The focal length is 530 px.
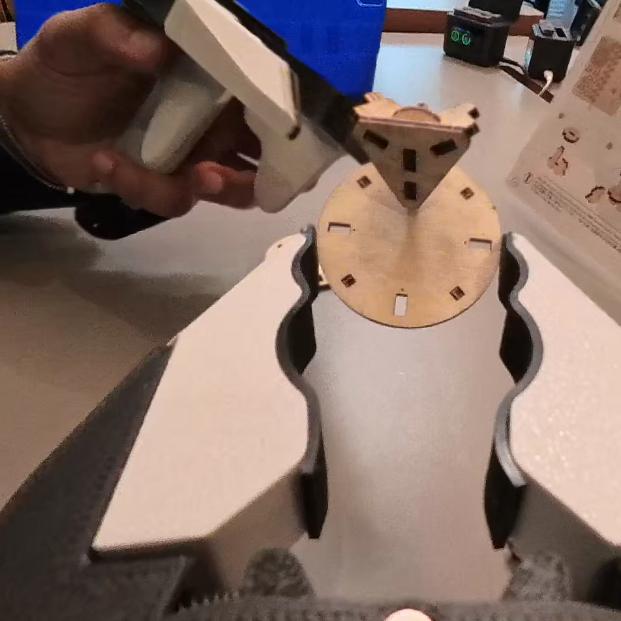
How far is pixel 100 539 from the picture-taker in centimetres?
7.0

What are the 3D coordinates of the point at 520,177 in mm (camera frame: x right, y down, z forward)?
(149, -94, 339)

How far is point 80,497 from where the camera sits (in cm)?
7.6

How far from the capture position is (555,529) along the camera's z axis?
64 mm

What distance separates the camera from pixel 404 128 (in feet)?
0.41

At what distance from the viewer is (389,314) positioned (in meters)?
0.14

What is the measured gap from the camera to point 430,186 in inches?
5.30

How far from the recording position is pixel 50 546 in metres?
0.07

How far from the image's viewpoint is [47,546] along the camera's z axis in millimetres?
71

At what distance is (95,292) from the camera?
0.30 metres

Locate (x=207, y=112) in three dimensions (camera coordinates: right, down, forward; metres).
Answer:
(-0.030, -0.065, 0.176)

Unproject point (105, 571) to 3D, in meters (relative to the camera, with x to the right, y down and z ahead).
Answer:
(-0.022, 0.029, 0.067)
